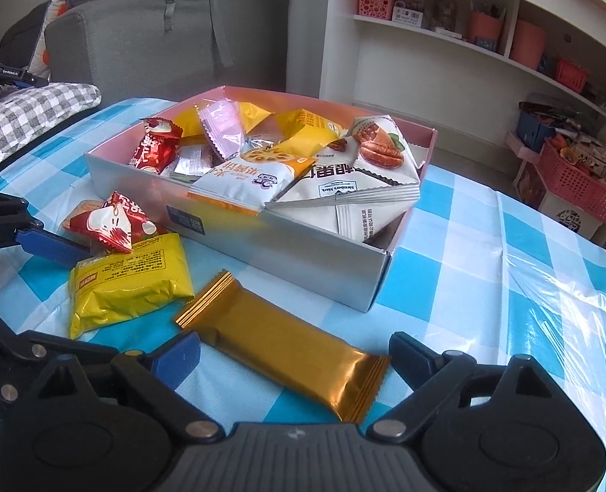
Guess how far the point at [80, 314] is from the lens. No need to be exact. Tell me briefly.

Its depth is about 142 mm.

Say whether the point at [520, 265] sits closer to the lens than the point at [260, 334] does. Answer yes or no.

No.

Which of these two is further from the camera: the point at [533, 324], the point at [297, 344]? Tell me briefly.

The point at [533, 324].

